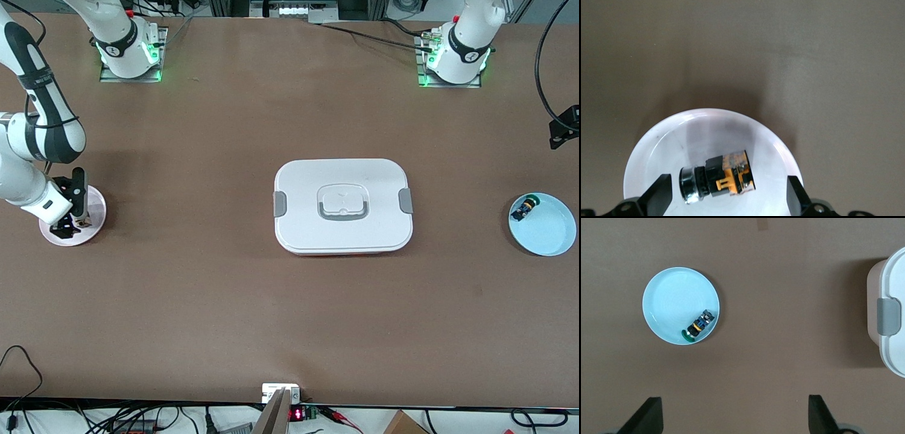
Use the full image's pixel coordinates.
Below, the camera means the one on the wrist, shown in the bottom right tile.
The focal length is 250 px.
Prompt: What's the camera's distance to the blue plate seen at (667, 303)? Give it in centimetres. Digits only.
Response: 59.8

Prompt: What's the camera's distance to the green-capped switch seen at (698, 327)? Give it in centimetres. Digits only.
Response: 56.2

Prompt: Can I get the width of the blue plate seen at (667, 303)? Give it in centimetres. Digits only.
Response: 18.8

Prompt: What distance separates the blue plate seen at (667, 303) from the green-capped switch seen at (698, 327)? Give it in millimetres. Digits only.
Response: 105

